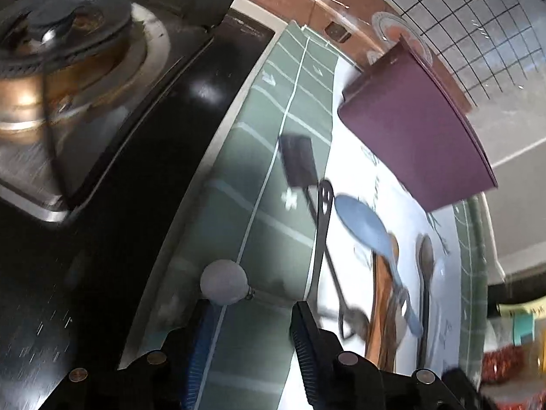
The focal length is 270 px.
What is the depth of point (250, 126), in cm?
17.0
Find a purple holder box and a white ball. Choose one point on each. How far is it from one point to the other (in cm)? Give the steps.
Purple holder box: at (396, 107), depth: about 19.6 cm
White ball: at (223, 280), depth: about 12.4 cm
Difference in the image plane: about 20.0 cm
Depth difference = 19.6 - 12.4 = 7.2 cm
Straight-line distance = sqrt(difference in the image plane^2 + depth difference^2) = sqrt(20.0^2 + 7.2^2) = 21.3 cm
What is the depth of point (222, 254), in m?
0.138
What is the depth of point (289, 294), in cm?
15.4
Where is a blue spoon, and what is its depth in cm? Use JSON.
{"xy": [362, 223], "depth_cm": 20.5}
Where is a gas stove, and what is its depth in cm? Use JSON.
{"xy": [110, 62], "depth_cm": 12.2}
